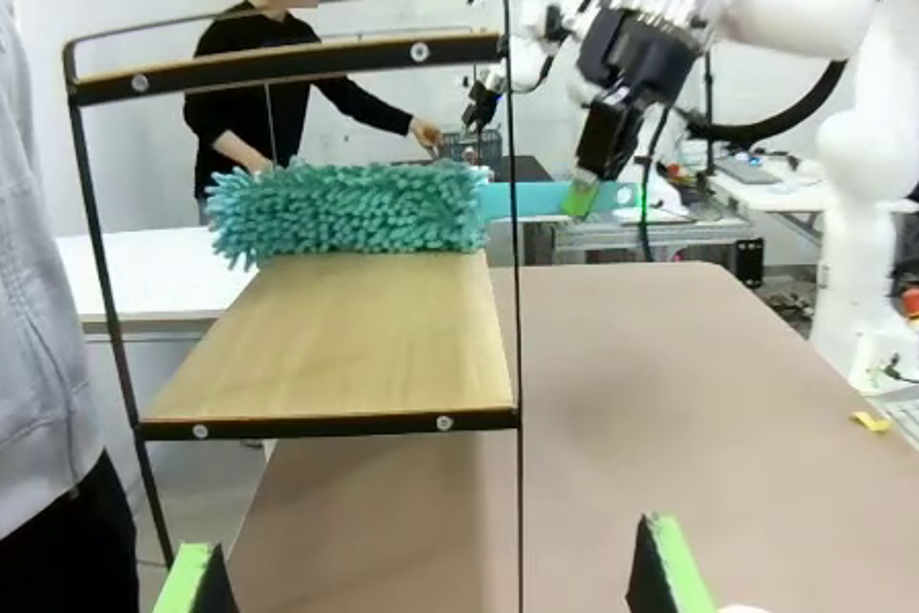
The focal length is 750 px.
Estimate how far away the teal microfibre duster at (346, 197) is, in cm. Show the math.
Real size ≈ 7.6 cm
Edges: (344, 168), (350, 251)
Apparent size = √((350 − 344)² + (251 − 168)²) = 83 px
Depth = focal length × real size ÷ apparent size = 750 × 7.6 ÷ 83 = 68.7 cm
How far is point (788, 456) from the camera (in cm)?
56.8
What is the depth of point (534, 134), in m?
3.323
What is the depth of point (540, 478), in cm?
58.0
